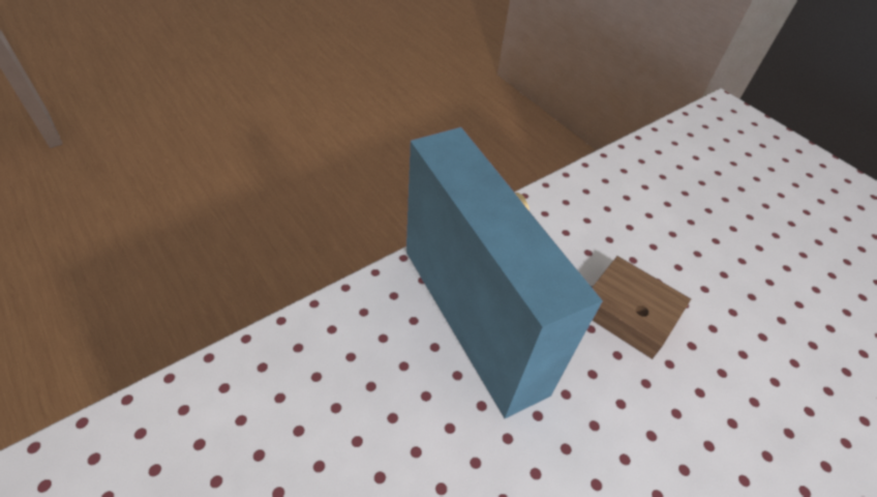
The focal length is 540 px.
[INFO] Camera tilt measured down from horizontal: 50 degrees
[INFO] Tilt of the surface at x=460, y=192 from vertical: 90 degrees
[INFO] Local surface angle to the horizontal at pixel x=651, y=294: 0 degrees
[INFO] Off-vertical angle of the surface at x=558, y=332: 0 degrees
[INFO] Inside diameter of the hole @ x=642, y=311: 1 centimeter
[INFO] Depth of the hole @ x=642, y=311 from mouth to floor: 1 centimeter
